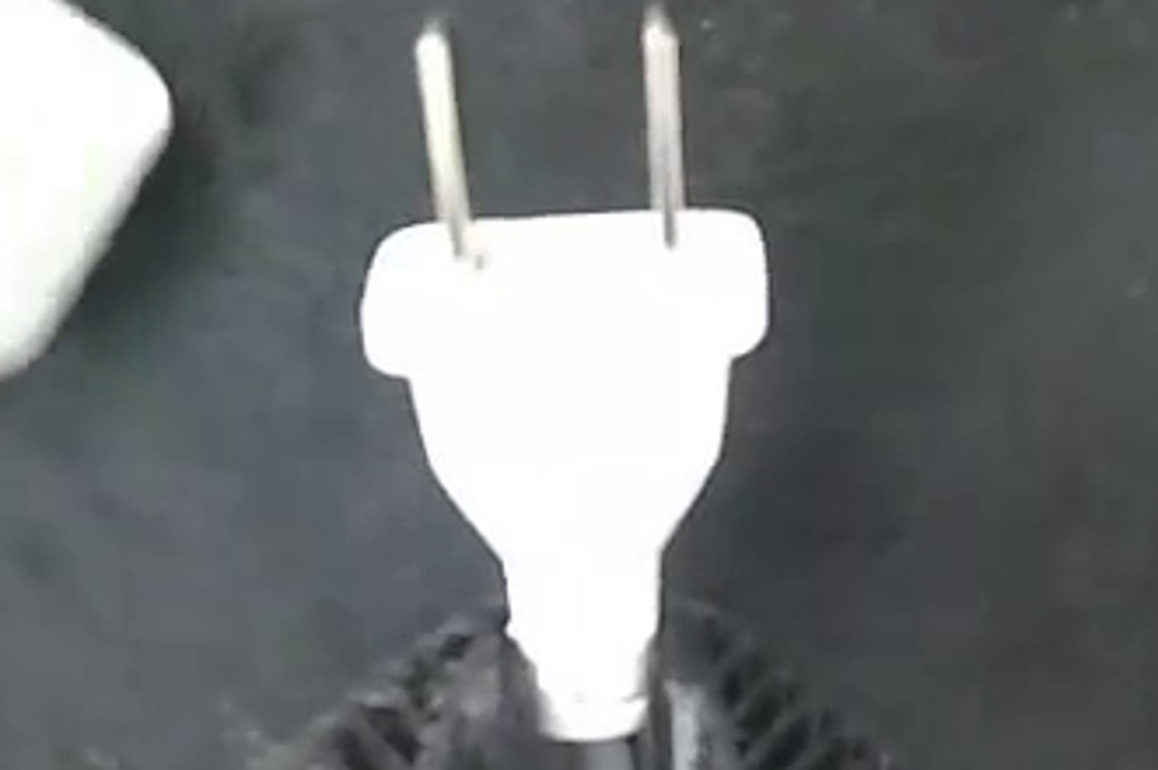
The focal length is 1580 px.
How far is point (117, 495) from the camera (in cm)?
14.3
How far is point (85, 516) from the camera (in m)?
0.144
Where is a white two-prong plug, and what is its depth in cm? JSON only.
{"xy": [565, 344], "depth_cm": 10.9}
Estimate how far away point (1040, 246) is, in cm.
13.9
